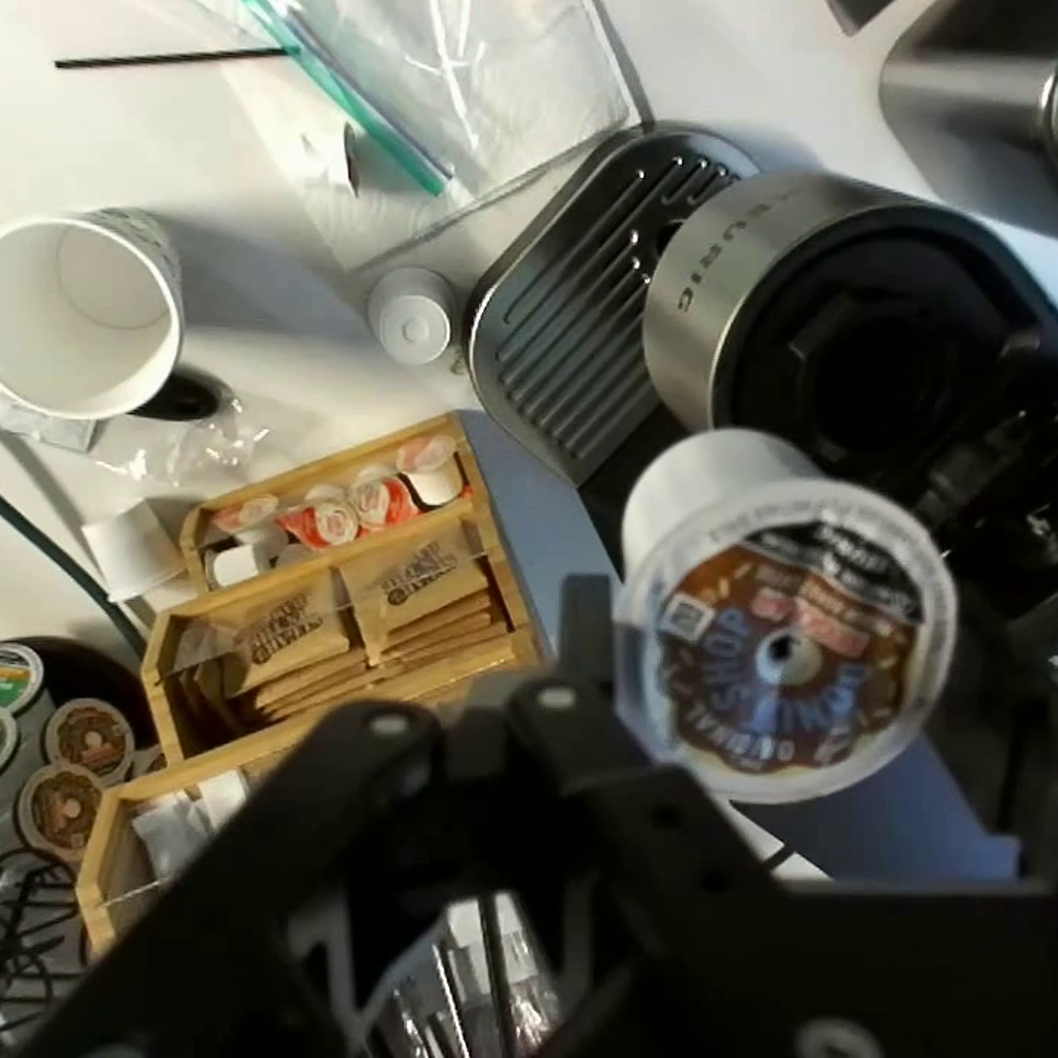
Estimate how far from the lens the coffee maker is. 0.339 m.
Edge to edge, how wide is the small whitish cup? 0.045 m.
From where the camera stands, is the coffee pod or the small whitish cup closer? The coffee pod.
